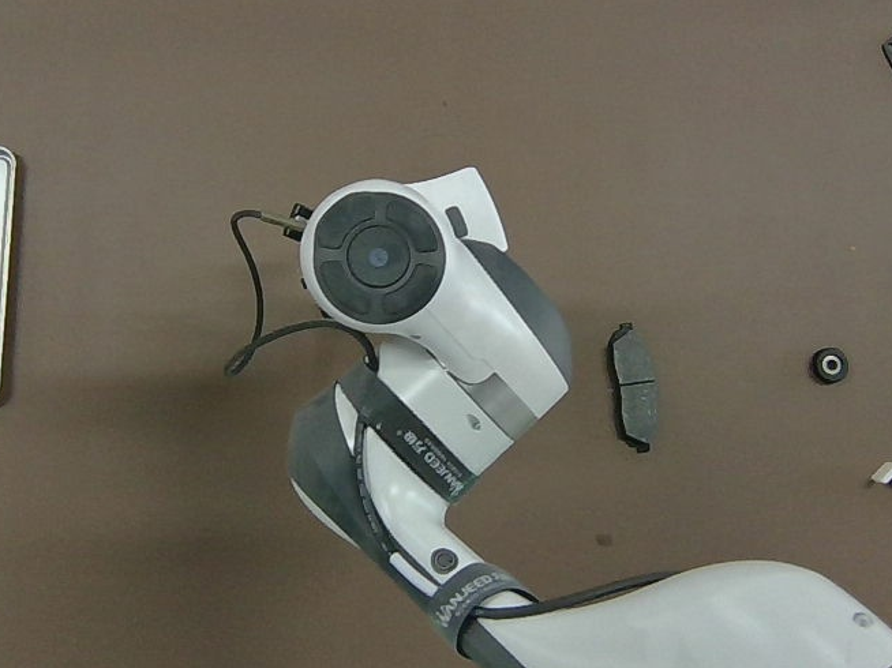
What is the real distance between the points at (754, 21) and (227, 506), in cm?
68.7
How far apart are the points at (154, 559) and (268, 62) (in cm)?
47.6
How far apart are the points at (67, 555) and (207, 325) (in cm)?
24.1
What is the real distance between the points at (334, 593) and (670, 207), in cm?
47.6
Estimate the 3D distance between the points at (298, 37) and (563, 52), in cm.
26.1
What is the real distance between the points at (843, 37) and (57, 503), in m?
0.866
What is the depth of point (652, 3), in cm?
92.3
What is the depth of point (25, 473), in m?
0.844
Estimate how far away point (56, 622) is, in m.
0.826
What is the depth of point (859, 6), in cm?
92.4
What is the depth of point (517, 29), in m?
0.919
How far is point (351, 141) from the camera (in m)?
0.894
